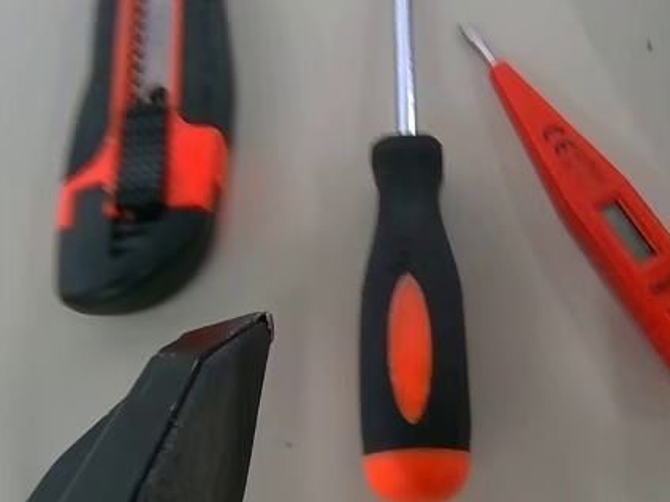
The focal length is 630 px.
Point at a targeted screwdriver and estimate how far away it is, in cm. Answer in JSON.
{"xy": [412, 350], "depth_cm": 12.7}
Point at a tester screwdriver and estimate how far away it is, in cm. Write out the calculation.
Position in the image: (597, 212)
Edge pixels: (570, 231), (632, 187)
Size in the image = √((632 − 570)² + (231 − 187)²) = 76 px
Actual size ≈ 1.8 cm
Depth = focal length × actual size / size in the image = 630 × 1.8 / 76 = 14.9 cm
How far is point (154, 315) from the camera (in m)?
0.155
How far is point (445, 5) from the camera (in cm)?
17.9
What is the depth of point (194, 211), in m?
0.147
